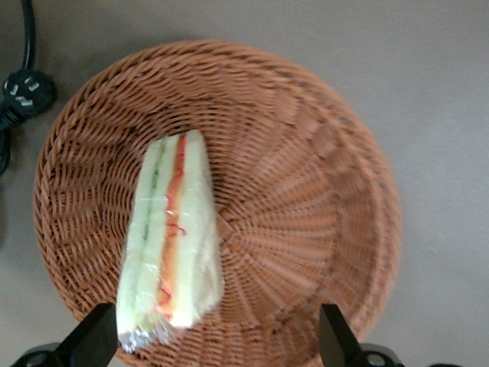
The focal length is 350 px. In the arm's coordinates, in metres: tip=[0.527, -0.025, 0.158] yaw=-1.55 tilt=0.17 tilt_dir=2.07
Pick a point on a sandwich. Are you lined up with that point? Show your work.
Sandwich: pixel (169, 239)
Going straight down, the gripper lands at: (256, 218)
Gap right in the picture ≈ -0.049 m
Gap up in the picture ≈ 0.009 m (measured parallel to the ground, though from here the point appears below the landing spot)
Picture right, in the arm's axes = (cos(yaw), sin(yaw)) = (cos(-1.55), sin(-1.55)) = (0.021, -1.000)
Picture up, in the arm's axes = (-sin(yaw), cos(yaw)) = (1.000, 0.021)
Move = gap right · picture right + gap up · picture up = -0.049 · (0.021, -1.000) + 0.009 · (1.000, 0.021) = (0.008, 0.049) m
New position = tip + move = (0.527, -0.025) + (0.008, 0.049) = (0.535, 0.024) m
Length of the move = √(0.008² + 0.049²) = 0.050 m
Lined up (within 0.02 m)? 0.050 ≥ 0.02, so no
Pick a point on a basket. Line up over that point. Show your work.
Basket: pixel (315, 158)
Going straight down, the gripper lands at: (256, 218)
Gap right in the picture ≈ 0.049 m
Gap up in the picture ≈ 0.053 m
Picture right, in the arm's axes = (cos(yaw), sin(yaw)) = (cos(-1.55), sin(-1.55)) = (0.021, -1.000)
Picture up, in the arm's axes = (-sin(yaw), cos(yaw)) = (1.000, 0.021)
Move = gap right · picture right + gap up · picture up = 0.049 · (0.021, -1.000) + 0.053 · (1.000, 0.021) = (0.054, -0.048) m
New position = tip + move = (0.527, -0.025) + (0.054, -0.048) = (0.581, -0.073) m
Length of the move = √(0.054² + (-0.048)²) = 0.072 m
Lined up to begin with (within 0.02 m)? 0.072 ≥ 0.02, so no
